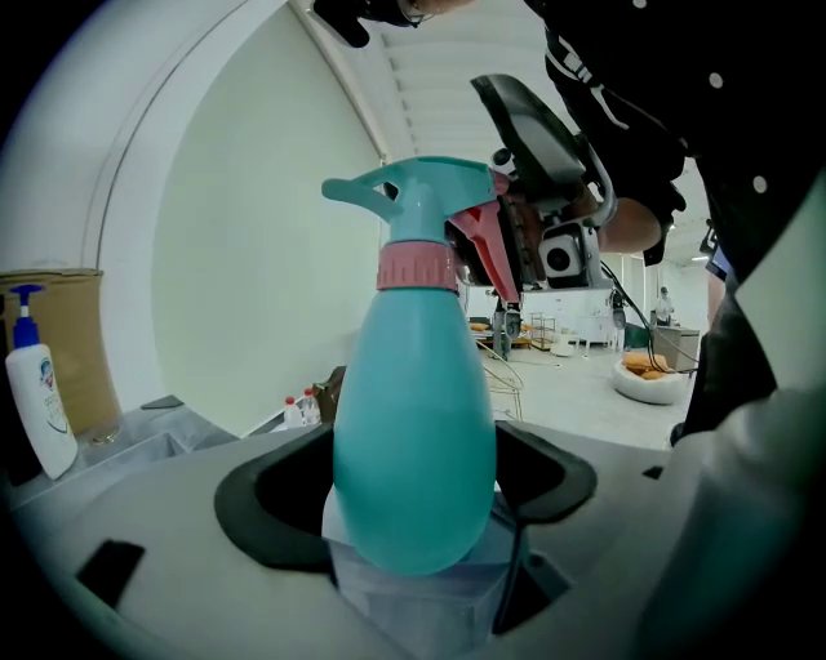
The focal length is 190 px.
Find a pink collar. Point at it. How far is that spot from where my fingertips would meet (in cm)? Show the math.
Where the fingertips would meet: pixel (425, 415), depth ≈ 11.0 cm
Pink collar: pixel (416, 267), depth ≈ 8.7 cm
Ahead = object depth - fingertip depth = 8.7 - 11.0 = -2.3 cm
Right of the fingertips ≈ -0.6 cm
Down from the fingertips ≈ -8.1 cm
Total distance = √(ahead² + right² + down²) = √((-2.3)² + (-0.6)² + (-8.1)²) = 8.4 cm
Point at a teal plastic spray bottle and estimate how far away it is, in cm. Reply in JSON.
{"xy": [413, 437], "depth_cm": 7.1}
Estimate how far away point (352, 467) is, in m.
0.075
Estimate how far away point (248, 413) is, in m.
0.542
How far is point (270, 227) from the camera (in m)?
0.602
